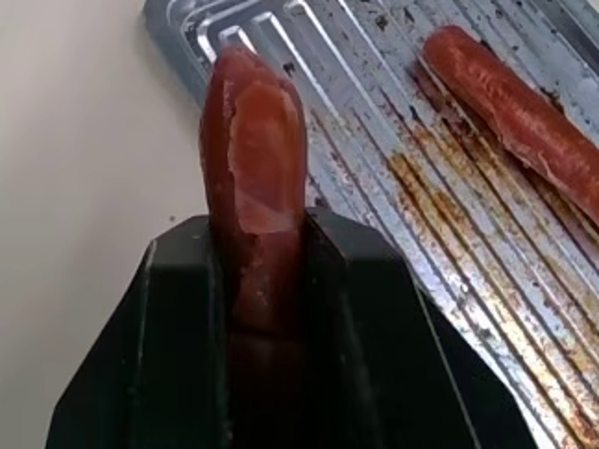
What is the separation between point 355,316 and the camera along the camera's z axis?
69 mm

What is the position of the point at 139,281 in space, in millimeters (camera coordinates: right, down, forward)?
(-17, 6, 76)

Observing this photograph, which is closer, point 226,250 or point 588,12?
point 226,250

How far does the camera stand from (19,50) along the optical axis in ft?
0.72

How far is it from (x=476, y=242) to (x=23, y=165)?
0.14m

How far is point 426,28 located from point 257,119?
174mm

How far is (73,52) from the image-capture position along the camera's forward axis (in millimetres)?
223

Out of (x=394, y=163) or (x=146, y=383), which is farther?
(x=394, y=163)

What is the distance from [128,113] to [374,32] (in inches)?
3.37

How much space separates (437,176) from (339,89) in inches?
1.61

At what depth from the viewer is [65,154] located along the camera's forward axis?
8.37 inches

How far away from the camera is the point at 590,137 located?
24.3 centimetres

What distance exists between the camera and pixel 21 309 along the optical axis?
0.645ft

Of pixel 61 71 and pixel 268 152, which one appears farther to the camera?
pixel 61 71

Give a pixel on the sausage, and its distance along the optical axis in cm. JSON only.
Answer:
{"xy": [254, 161], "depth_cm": 8.6}

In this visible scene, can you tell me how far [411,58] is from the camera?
0.793ft

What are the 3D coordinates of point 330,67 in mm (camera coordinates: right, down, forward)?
(10, -51, 235)

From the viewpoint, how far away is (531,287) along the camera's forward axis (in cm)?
22.5
